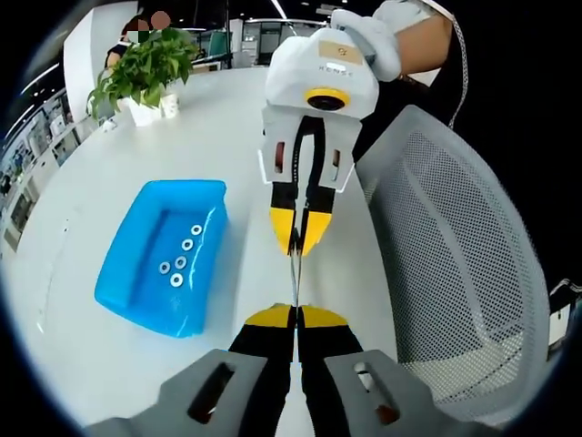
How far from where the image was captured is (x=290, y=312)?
10.3 cm

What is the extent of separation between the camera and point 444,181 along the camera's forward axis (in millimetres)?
196

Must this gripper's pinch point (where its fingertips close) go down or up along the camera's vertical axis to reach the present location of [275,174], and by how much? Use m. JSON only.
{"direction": "up", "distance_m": 0.095}

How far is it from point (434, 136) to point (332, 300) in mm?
266

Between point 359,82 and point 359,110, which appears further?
point 359,110

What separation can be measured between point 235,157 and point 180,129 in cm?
23.8

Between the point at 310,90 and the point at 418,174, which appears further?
the point at 418,174

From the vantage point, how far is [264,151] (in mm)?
149

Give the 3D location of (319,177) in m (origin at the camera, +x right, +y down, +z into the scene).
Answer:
(0.020, -0.034, 0.156)

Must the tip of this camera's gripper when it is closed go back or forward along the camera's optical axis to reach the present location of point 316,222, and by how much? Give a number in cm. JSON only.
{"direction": "forward", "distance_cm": 4.8}

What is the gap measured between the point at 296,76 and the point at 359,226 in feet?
0.676

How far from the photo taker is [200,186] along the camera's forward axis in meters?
0.199

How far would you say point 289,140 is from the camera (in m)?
0.145

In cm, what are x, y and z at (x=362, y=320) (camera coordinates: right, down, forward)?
(7.0, 10.4, 17.0)

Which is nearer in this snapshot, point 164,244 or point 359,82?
point 359,82

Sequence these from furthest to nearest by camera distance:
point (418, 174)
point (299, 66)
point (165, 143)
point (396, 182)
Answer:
1. point (165, 143)
2. point (396, 182)
3. point (418, 174)
4. point (299, 66)

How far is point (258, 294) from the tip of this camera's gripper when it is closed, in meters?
0.078

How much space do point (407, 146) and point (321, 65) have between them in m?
0.250

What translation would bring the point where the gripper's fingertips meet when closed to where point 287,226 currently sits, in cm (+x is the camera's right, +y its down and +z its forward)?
(-1.0, -5.2, 4.6)

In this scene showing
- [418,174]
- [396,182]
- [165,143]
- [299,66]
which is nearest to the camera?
[299,66]

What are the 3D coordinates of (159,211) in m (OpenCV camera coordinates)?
(-0.189, -0.010, 0.220)

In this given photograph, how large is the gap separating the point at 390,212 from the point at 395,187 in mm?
43

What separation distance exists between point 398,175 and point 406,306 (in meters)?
0.199

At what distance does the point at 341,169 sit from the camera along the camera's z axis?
156 mm

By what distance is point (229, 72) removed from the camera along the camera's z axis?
1.059 metres

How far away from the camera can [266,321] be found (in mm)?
84

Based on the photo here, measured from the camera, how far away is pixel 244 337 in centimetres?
6.8
